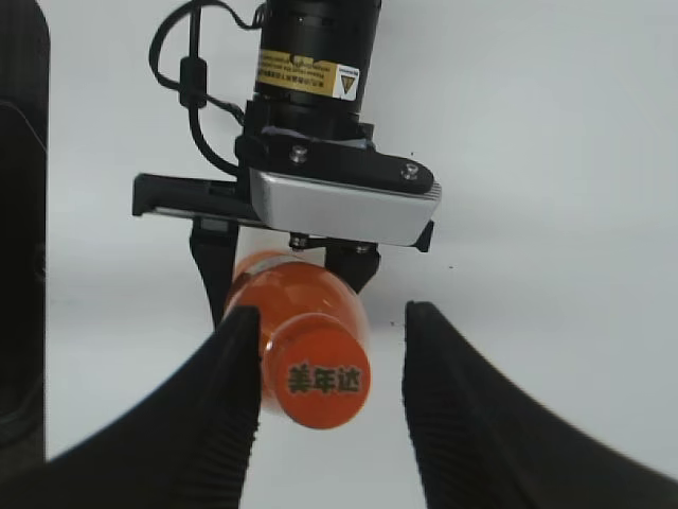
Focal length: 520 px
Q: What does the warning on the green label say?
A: The label is yellow, not green, and its small print is too blurry to read reliably.
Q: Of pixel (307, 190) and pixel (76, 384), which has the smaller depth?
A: pixel (307, 190)
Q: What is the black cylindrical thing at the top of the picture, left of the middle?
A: It is part of a robot arm, with a gripper mounted on its end.
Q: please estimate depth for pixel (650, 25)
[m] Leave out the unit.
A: 0.459
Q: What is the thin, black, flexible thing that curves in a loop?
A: A cable
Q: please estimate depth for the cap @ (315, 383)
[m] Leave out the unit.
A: 0.159
